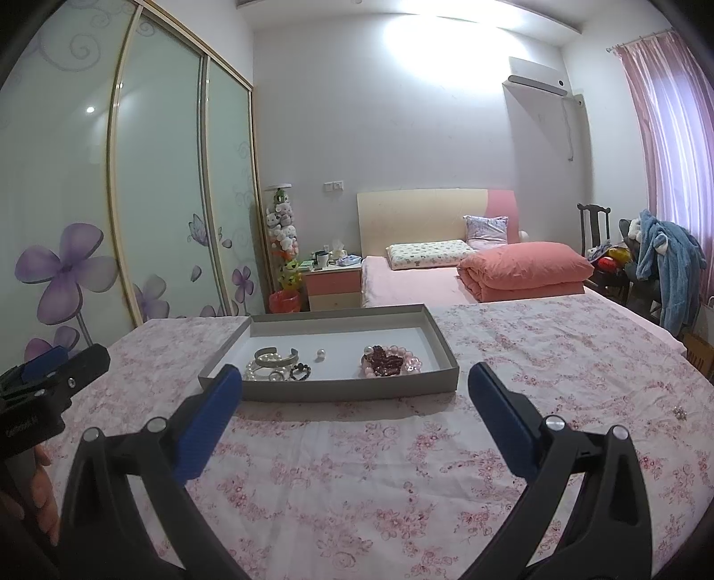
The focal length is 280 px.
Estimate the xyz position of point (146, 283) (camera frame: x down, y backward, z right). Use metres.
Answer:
(-0.033, -0.969, -0.941)

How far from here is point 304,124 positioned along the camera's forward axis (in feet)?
6.918

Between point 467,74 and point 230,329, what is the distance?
2881mm

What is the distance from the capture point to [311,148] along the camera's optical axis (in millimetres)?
2178

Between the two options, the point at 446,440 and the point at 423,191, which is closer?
the point at 446,440

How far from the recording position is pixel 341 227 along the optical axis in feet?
7.791

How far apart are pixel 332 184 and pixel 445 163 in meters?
1.032

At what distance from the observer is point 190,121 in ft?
3.967

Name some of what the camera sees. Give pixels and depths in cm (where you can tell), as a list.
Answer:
- single pearl (321, 355): 40.4 cm
- silver cuff bangle (276, 357)
- small sparkly earring (679, 413)
- grey shallow tray (330, 390): 29.4 cm

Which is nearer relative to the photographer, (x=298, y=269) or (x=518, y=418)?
(x=518, y=418)

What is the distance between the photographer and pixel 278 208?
2.131 metres

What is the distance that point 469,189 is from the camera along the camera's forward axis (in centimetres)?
216.6

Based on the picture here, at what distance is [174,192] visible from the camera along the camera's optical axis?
1.168m

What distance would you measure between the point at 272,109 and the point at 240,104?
345 millimetres

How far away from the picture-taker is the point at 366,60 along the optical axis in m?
1.888

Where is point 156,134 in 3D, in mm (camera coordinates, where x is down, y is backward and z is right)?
(-786, -932, -1000)

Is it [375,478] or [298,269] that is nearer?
[375,478]

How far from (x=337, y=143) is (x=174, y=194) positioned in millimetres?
1499
